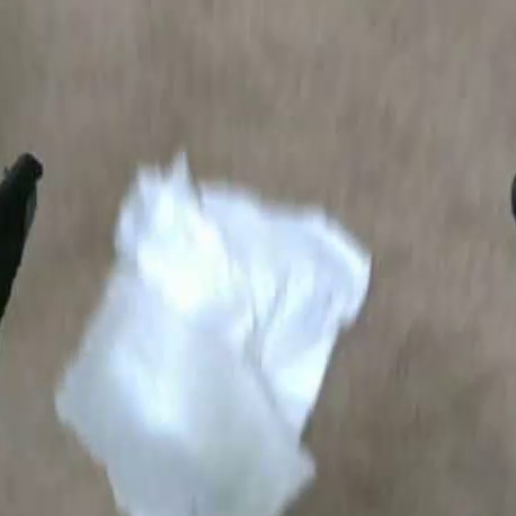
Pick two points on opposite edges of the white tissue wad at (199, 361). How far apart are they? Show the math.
True span ≈ 9.9 cm
Edge pixels: (89, 323), (314, 401)
Span in pixels = √((314 - 89)² + (401 - 323)²) = 238 px
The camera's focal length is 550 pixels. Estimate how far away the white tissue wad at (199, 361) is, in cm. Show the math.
Depth = focal length · true span / span in pixels = 550 · 9.9 / 238 = 22.9 cm
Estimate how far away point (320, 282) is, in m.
0.26
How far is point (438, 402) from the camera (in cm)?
24.4
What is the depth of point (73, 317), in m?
0.25
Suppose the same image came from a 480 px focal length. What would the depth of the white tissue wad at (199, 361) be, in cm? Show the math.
Depth = focal length · true span / span in pixels = 480 · 9.9 / 238 = 20.0 cm
